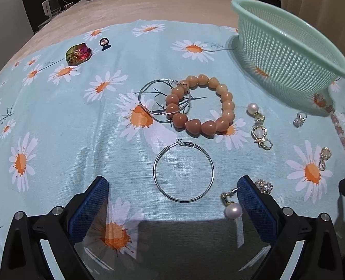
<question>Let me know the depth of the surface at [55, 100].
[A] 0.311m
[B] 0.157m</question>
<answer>B</answer>
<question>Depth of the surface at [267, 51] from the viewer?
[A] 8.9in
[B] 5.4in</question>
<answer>B</answer>
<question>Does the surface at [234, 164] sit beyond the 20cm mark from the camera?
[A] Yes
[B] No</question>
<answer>B</answer>
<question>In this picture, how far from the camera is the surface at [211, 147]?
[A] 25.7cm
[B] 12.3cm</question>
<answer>B</answer>
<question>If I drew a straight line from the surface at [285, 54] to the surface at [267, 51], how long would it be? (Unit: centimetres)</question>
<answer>2.7cm</answer>
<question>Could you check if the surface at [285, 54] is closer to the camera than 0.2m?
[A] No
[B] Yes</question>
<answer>B</answer>
